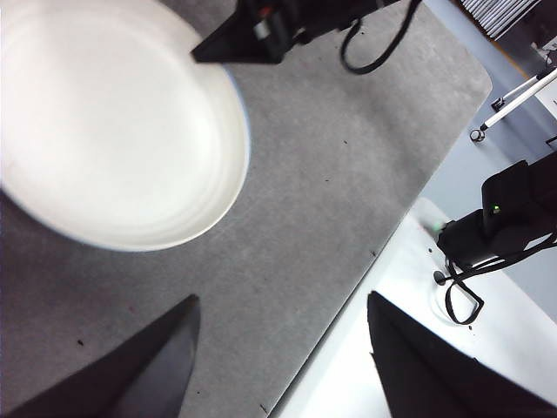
you need to point at the white plate near column 109, row 131 - up or down in your camera picture?
(a) down (b) up
(b) up
How far left or right should I steer the arm to line up with the white plate near column 109, row 131?
(a) 5 inches to the right (b) 5 inches to the left
(b) 5 inches to the left
How far ahead, along the approach direction, is the white plate near column 109, row 131 from the gripper fingers?
(a) 8 inches (b) 5 inches
(a) 8 inches
